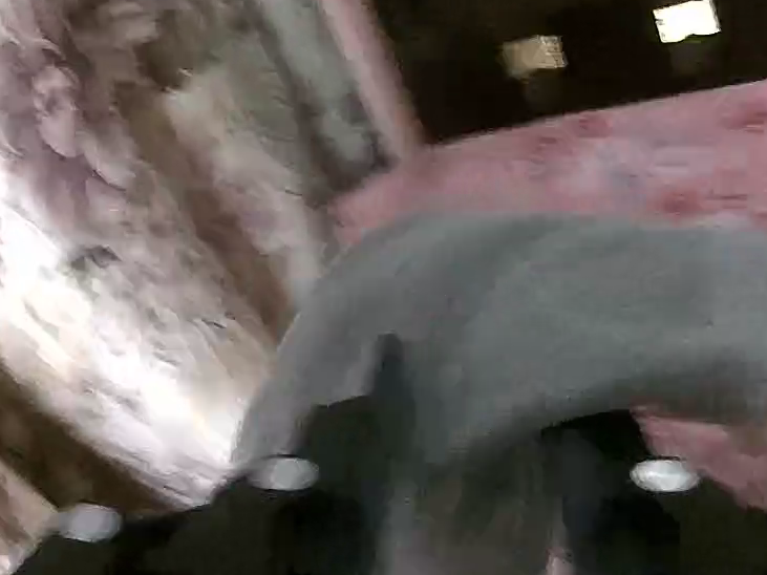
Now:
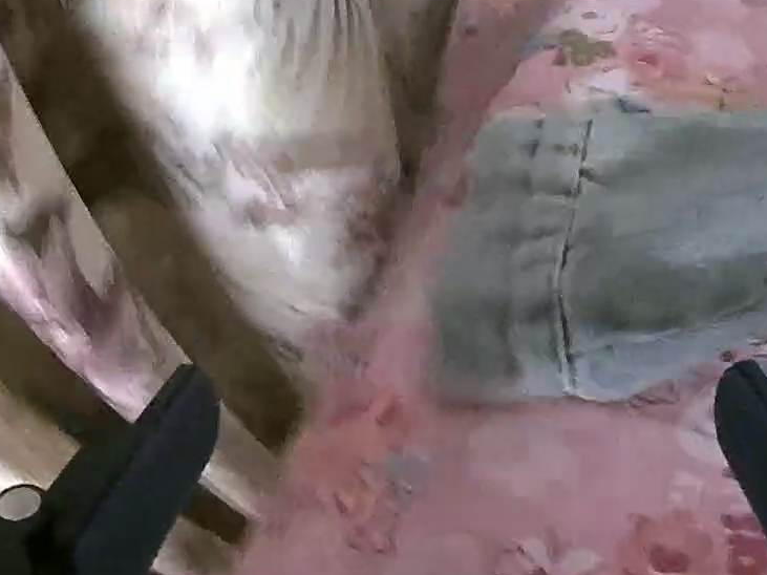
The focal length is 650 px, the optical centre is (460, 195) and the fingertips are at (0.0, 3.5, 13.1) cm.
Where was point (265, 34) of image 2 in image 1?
[168, 379]
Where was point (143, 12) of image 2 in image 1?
[76, 391]
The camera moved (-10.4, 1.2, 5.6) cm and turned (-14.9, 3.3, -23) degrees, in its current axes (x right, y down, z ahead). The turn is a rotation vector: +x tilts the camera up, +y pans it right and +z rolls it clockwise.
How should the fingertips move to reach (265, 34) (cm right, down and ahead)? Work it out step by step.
Match in image 1: (168, 379)
Lens distortion: too large to triangulate
Depth by eye ~ 25.3 cm
Right of the camera ~ -8.0 cm
Down from the camera ~ -6.6 cm
Offset = (right, down, depth) - fingertips = (-8.0, -6.6, 25.3) - (0.0, 3.5, 13.1) = (-8.0, -10.1, 12.2) cm
Between the fingers? no
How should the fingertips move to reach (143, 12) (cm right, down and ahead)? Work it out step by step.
Match in image 1: (76, 391)
Lens distortion: too large to triangulate
Depth by eye ~ 22.6 cm
Right of the camera ~ -12.4 cm
Down from the camera ~ -7.2 cm
Offset = (right, down, depth) - fingertips = (-12.4, -7.2, 22.6) - (0.0, 3.5, 13.1) = (-12.4, -10.7, 9.5) cm
Between the fingers? no
